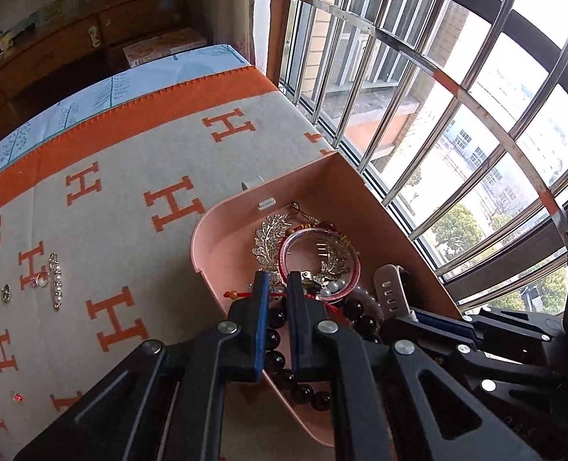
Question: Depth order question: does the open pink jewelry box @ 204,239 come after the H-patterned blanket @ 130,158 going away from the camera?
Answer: No

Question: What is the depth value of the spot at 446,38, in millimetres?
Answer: 276 millimetres

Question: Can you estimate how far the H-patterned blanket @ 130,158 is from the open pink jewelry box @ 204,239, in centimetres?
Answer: 14.6 centimetres

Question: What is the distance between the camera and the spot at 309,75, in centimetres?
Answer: 72.6 centimetres

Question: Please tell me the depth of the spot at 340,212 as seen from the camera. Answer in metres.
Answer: 0.210 metres

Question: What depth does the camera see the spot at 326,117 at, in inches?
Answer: 29.8 inches

